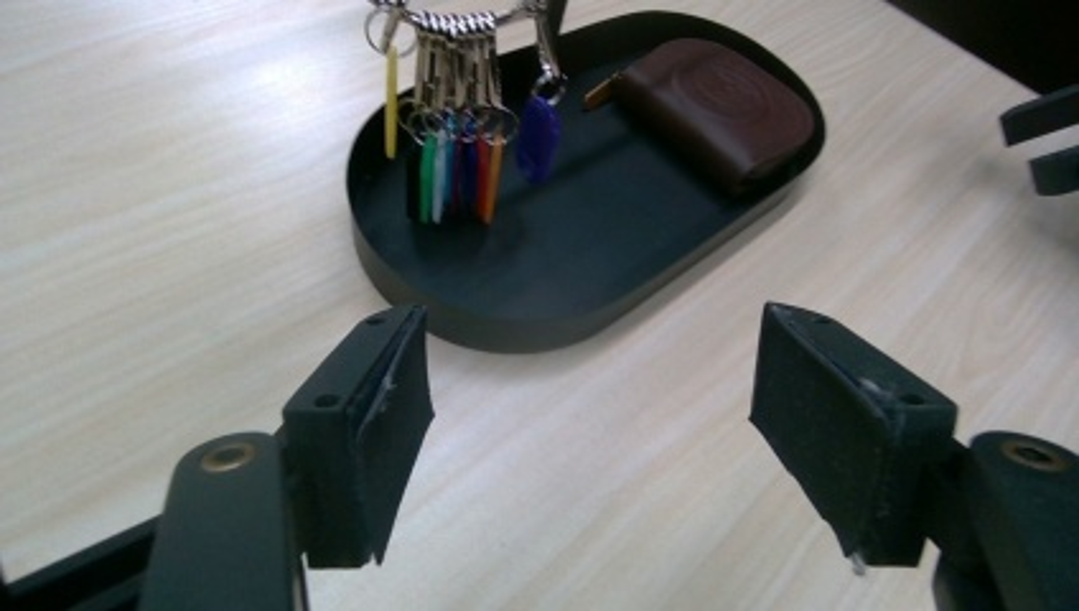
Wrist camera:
1. Looking at the picture, what's the actual width of the brown leather pouch, in inches? Return JSON.
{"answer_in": 4.0}
2. what depth is the tray at
Use inches. Return JSON.
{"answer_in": 10.3}
3. please estimate depth for the brown leather pouch
Use inches. Return JSON.
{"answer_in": 12.5}
4. What's the straight distance from the brown leather pouch at (696, 92) over to the tray at (522, 283), in inches? Return JSON.
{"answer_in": 6.3}
